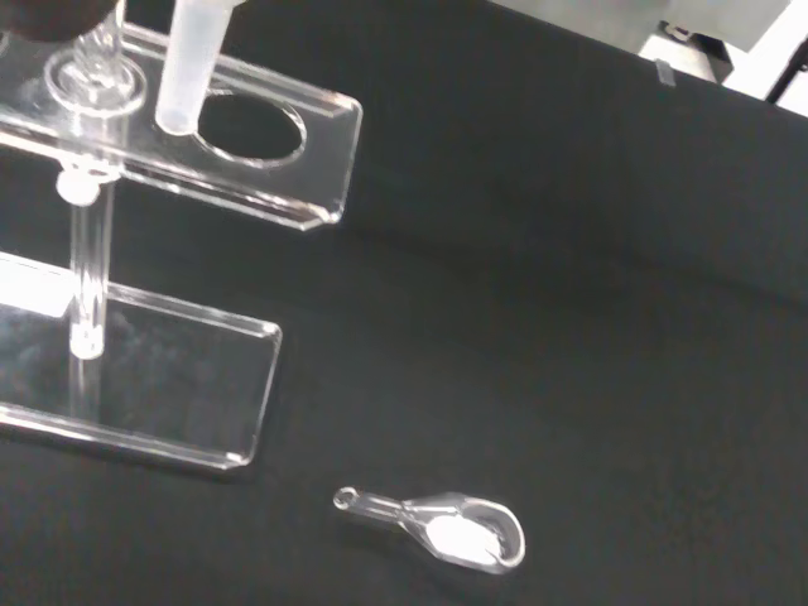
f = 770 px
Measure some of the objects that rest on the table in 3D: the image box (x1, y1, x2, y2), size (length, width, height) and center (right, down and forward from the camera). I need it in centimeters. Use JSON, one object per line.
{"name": "clear glass scoop", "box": [333, 487, 525, 574], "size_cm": [10.6, 2.9, 2.2], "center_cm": [1.6, 11.9, 42.0]}

